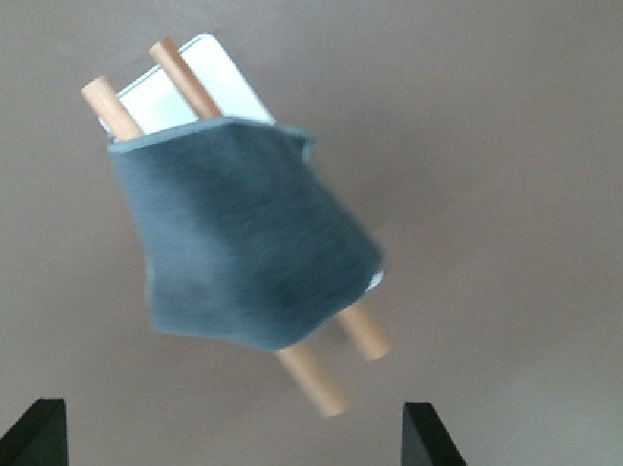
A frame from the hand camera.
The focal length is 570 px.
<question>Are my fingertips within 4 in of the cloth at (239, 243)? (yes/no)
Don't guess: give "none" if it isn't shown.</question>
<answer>no</answer>
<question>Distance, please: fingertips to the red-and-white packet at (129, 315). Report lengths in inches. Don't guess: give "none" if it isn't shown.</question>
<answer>none</answer>
